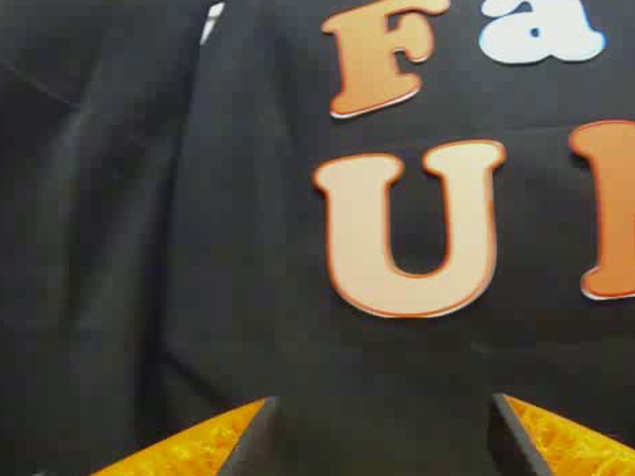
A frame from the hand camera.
Straight-line distance, pixel (92, 228) to pixel (470, 303)? [meters] Number only.
0.613
Distance from pixel (172, 318) to pixel (248, 162)? [meters] Number only.
0.366
Pixel (172, 318) is how far from the camera? [meters] Number only.
0.768
Checking: how far is pixel (596, 206) from my camera right now? [meters] Number only.
0.596
I need the actual distance from pixel (253, 372) to pixel (132, 332), not the on-screen one. [meters] Number only.
0.231
Measure how much further back pixel (248, 162) is relative to pixel (470, 303). [meters] Number only.
0.171
